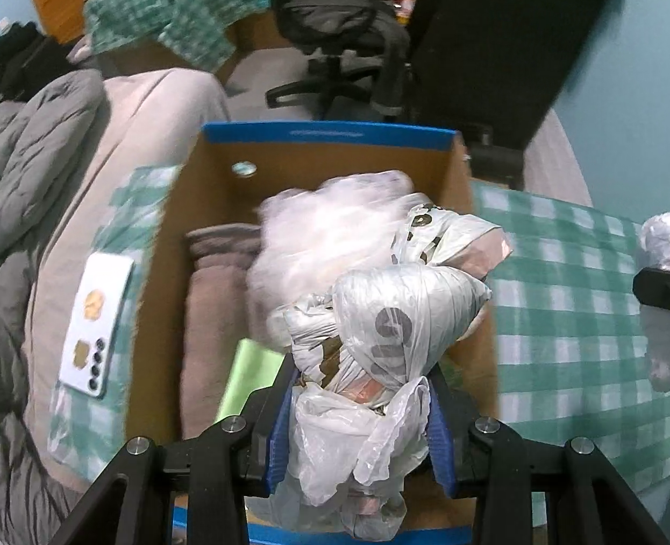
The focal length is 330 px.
[request] How far would I have to move to get from the spot at pixel column 146, row 409 to the spot at pixel column 530, row 18 in a straight line? I need it in centimetres. No need to be exact. Return JSON.
[reply] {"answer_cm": 114}
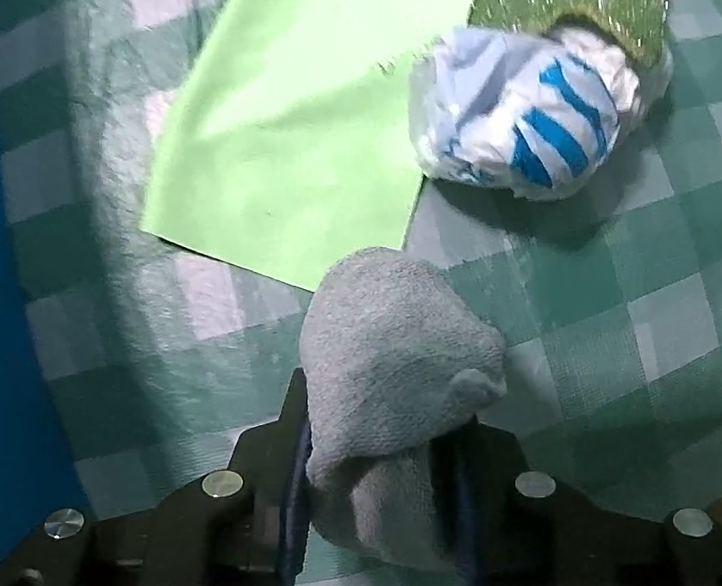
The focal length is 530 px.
[request] How far would I have to move to get from the spot at pixel column 117, row 474 to the spot at pixel column 648, row 61 in a straight line? I need it in centimetres. No need to be exact. Return JSON.
[reply] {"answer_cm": 22}
